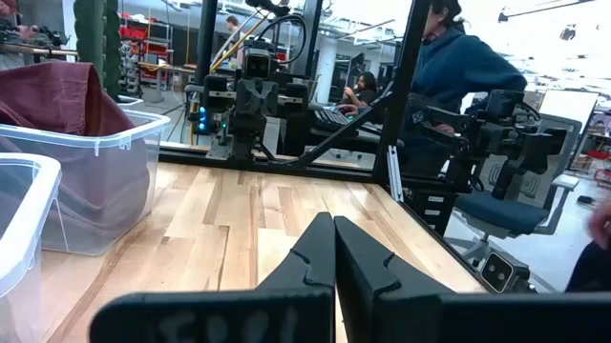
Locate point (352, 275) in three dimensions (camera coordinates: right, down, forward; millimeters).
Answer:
(11, 25, 77)

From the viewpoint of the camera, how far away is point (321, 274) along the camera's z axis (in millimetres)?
65

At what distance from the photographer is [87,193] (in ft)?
1.164

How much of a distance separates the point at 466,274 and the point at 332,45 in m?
4.051

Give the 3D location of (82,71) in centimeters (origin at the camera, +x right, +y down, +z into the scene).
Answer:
(-30.5, -13.9, 41.3)

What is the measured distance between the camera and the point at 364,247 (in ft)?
0.262

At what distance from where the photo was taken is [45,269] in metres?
0.350

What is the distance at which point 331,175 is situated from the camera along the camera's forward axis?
0.845 meters

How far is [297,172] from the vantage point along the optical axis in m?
0.817

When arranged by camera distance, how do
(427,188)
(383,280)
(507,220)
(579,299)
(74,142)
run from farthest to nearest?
(507,220), (427,188), (74,142), (383,280), (579,299)

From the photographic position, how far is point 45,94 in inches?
15.46

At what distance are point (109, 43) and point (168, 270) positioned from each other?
0.521 m

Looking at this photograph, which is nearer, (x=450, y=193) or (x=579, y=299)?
(x=579, y=299)

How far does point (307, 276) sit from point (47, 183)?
0.831ft

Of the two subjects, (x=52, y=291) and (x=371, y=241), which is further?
(x=52, y=291)

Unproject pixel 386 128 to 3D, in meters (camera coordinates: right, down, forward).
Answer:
(0.217, -0.129, 0.859)

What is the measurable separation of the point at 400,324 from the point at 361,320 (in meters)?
0.023

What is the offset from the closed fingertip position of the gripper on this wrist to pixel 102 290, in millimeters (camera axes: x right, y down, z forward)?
(-237, 109, 229)

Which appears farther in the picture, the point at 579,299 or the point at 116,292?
the point at 116,292

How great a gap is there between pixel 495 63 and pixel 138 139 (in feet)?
4.169

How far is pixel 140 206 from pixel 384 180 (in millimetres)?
611

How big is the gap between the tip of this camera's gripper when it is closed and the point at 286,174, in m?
0.704

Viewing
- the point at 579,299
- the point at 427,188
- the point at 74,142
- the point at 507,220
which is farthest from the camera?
the point at 507,220

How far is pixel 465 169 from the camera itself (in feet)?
3.082

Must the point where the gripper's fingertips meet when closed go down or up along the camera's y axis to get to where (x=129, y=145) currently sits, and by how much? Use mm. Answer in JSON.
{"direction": "up", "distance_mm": 57}

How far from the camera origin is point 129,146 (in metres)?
0.400

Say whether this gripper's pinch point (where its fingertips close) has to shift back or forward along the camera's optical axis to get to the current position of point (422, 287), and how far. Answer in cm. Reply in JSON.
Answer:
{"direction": "back", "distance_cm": 4.9}
